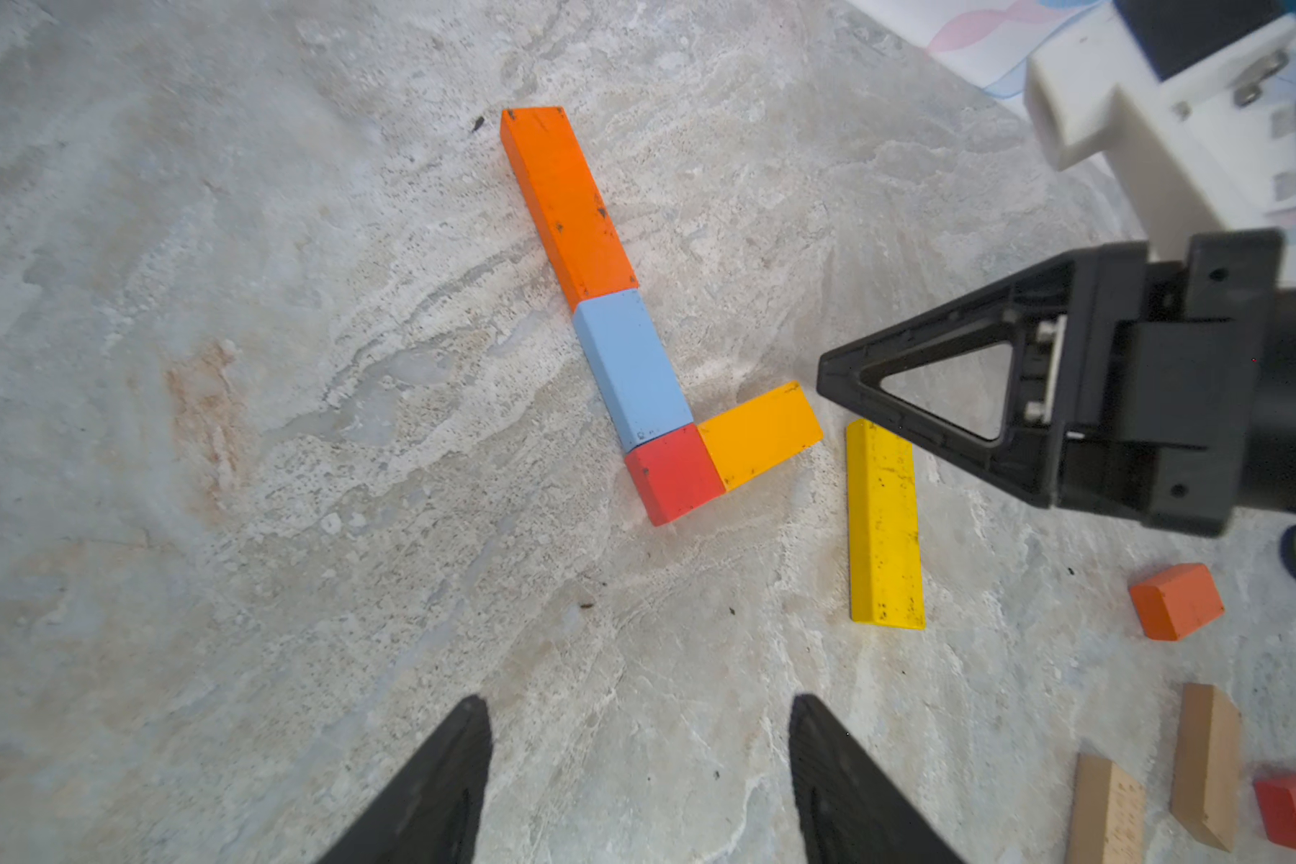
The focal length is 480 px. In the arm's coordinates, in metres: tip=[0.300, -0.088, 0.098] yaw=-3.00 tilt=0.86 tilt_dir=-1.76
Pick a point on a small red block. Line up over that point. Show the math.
Small red block: at (672, 477)
Spot straight below the gripper: (559, 669)
Error right in the image ≈ 0.039 m
Error up in the image ≈ 0.065 m
Image right, in the arm's axes = (cos(yaw), sin(yaw)) = (cos(-3.00), sin(-3.00)) = (-0.990, -0.141)
Image up, in the arm's axes = (-sin(yaw), cos(yaw)) = (0.141, -0.990)
Move = error right * image right + error up * image up = 0.039 * (-0.990, -0.141) + 0.065 * (0.141, -0.990) = (-0.029, -0.070) m
Goal = tip + move = (0.300, -0.088) + (-0.029, -0.070) = (0.271, -0.158) m
Distance to move = sqrt((-0.029)^2 + (-0.070)^2) = 0.076 m
Lined up to begin with (within 0.02 m)? 0.076 >= 0.02, so no
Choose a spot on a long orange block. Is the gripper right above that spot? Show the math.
Long orange block: at (568, 203)
Spot straight below the gripper: (559, 669)
Error right in the image ≈ -0.009 m
Error up in the image ≈ 0.173 m
Image right, in the arm's axes = (cos(yaw), sin(yaw)) = (cos(-3.00), sin(-3.00)) = (-0.990, -0.141)
Image up, in the arm's axes = (-sin(yaw), cos(yaw)) = (0.141, -0.990)
Move = error right * image right + error up * image up = -0.009 * (-0.990, -0.141) + 0.173 * (0.141, -0.990) = (0.033, -0.170) m
Goal = tip + move = (0.300, -0.088) + (0.033, -0.170) = (0.333, -0.258) m
Distance to move = sqrt(0.033^2 + (-0.170)^2) = 0.173 m
Lined up (within 0.02 m)? 0.173 >= 0.02, so no
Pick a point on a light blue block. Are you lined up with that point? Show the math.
Light blue block: at (633, 369)
Spot straight below the gripper: (559, 669)
Error right in the image ≈ 0.021 m
Error up in the image ≈ 0.106 m
Image right, in the arm's axes = (cos(yaw), sin(yaw)) = (cos(-3.00), sin(-3.00)) = (-0.990, -0.141)
Image up, in the arm's axes = (-sin(yaw), cos(yaw)) = (0.141, -0.990)
Move = error right * image right + error up * image up = 0.021 * (-0.990, -0.141) + 0.106 * (0.141, -0.990) = (-0.006, -0.108) m
Goal = tip + move = (0.300, -0.088) + (-0.006, -0.108) = (0.294, -0.196) m
Distance to move = sqrt((-0.006)^2 + (-0.108)^2) = 0.108 m
Lined up (within 0.02 m)? 0.108 >= 0.02, so no
